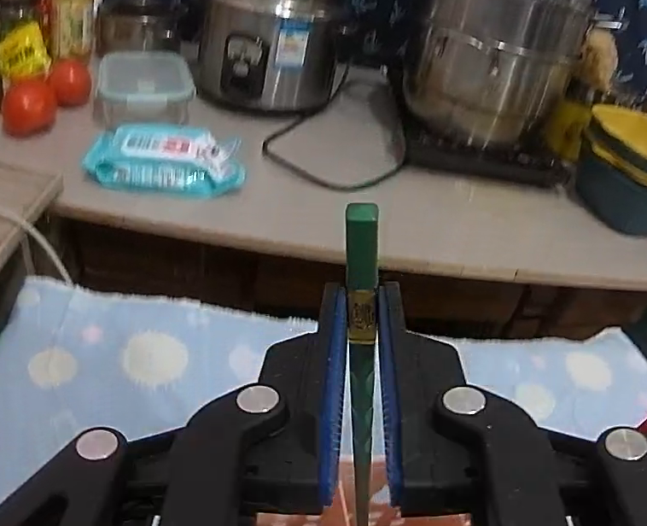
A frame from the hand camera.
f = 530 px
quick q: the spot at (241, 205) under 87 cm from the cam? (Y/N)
Y

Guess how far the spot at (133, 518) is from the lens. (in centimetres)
7 cm

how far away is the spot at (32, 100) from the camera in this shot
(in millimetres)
638 mm

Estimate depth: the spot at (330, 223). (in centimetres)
63 cm

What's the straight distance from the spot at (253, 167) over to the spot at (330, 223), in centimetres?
15 cm

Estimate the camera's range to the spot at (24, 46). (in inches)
29 in

